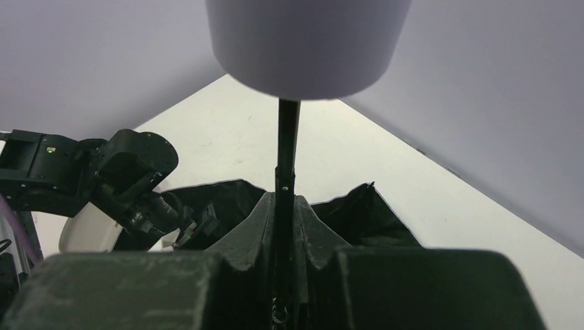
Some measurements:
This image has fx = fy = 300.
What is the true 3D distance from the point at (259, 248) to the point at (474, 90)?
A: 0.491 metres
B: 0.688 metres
A
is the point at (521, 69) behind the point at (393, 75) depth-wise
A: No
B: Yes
A
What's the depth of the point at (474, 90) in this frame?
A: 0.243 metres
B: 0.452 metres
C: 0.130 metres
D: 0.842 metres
B
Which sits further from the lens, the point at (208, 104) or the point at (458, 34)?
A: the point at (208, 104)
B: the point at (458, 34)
A
